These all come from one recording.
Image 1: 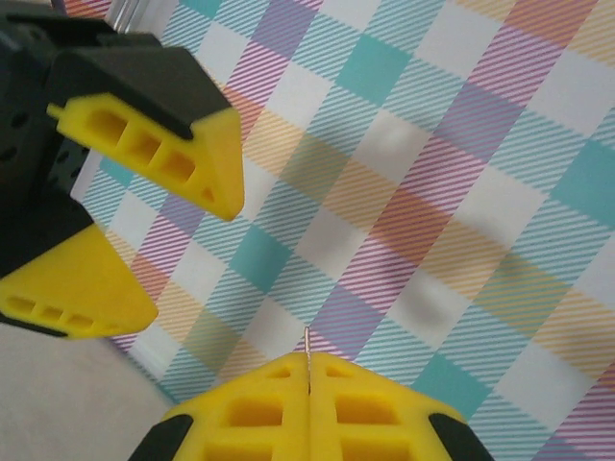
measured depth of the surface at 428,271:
55.9 cm
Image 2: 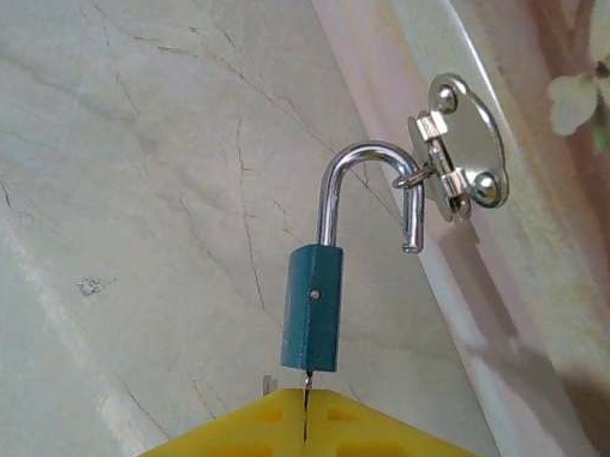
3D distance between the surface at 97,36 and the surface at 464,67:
13.0 cm
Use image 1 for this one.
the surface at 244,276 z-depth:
64.9 cm
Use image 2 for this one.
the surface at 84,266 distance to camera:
14.8 cm
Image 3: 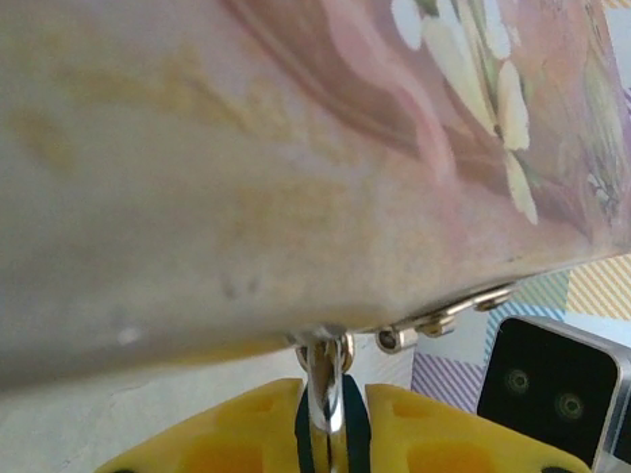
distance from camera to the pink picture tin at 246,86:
5.9 cm
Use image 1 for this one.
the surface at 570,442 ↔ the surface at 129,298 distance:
59.6 cm
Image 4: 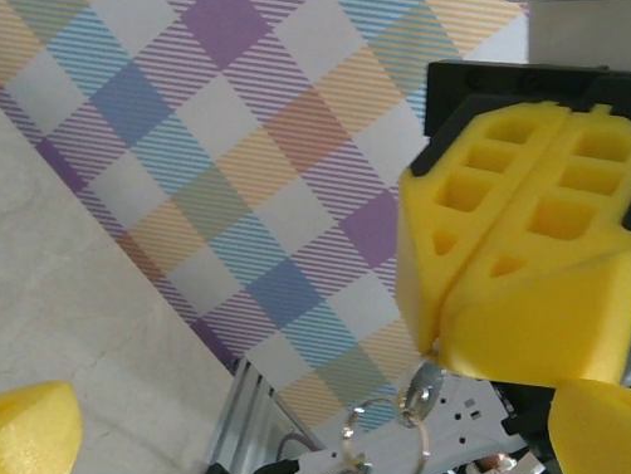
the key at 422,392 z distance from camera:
8.8 cm
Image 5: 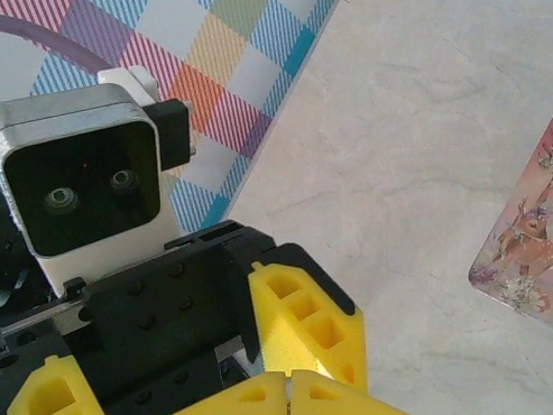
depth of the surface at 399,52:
62.1 cm
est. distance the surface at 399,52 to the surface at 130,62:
39.2 cm
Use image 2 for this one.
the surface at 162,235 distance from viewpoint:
15.0 cm
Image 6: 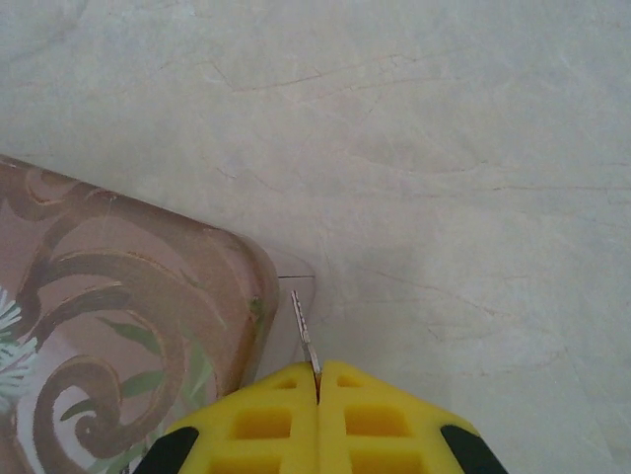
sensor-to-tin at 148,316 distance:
10.3 cm
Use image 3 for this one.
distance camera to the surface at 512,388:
17.5 cm
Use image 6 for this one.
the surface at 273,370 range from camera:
15.9 cm
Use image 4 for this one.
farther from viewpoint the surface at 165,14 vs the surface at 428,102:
The surface at 165,14
